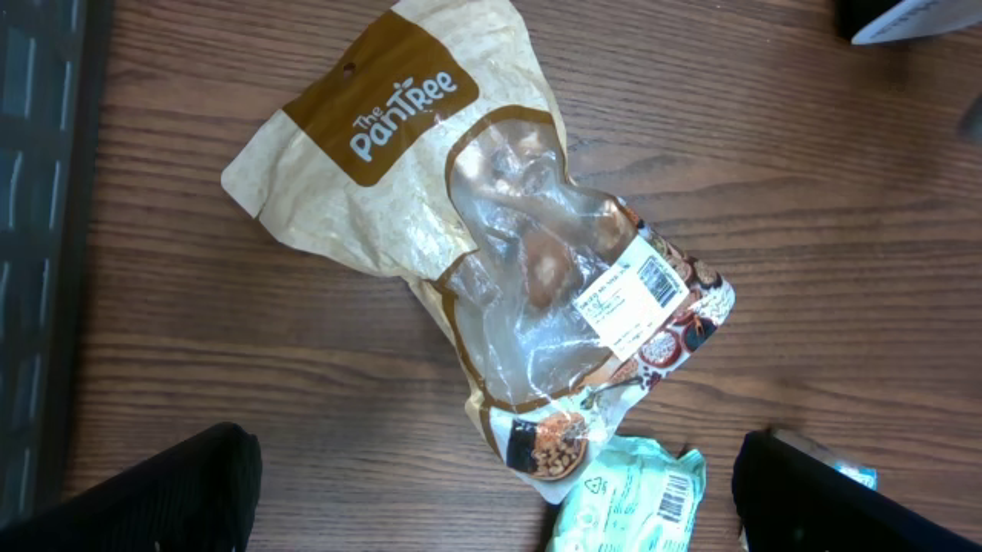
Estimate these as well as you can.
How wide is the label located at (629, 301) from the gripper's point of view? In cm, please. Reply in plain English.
Looks like 4.7cm.

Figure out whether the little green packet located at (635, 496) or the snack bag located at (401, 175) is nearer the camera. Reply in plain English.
Looks like the snack bag.

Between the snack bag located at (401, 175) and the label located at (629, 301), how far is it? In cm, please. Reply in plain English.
Approximately 11.8cm.

